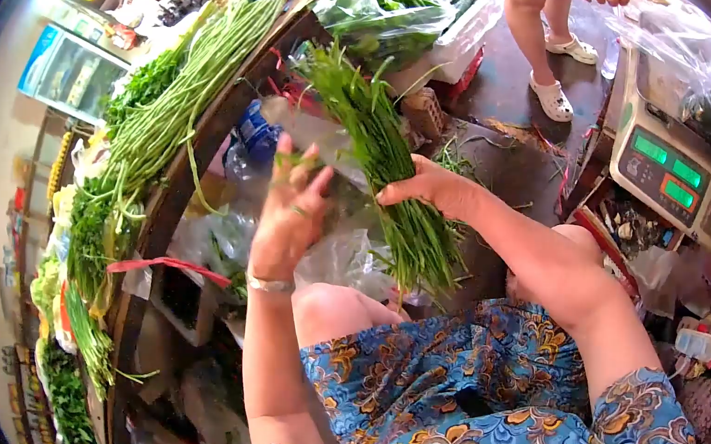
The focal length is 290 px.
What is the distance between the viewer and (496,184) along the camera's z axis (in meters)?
0.779

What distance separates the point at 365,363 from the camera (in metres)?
0.431

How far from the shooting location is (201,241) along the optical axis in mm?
928

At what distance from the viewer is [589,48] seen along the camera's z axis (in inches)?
27.95

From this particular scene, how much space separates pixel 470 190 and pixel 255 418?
38.3 cm

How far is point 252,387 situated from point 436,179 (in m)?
0.337

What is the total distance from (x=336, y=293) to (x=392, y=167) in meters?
0.259

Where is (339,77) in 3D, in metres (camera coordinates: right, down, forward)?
(-0.018, -0.135, 0.243)

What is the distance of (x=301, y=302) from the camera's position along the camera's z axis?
18.14 inches

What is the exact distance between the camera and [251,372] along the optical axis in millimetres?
299

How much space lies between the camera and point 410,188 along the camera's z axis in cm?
31.2

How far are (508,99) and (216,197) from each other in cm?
126.9

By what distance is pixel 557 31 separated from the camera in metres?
0.743

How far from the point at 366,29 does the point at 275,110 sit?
32.5cm

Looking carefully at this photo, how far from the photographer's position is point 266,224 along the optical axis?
306 mm

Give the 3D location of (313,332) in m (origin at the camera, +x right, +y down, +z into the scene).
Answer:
(-0.071, 0.176, 0.433)

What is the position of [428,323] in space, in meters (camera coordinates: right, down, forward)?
(0.160, 0.229, 0.595)

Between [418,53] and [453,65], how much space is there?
19.7 cm
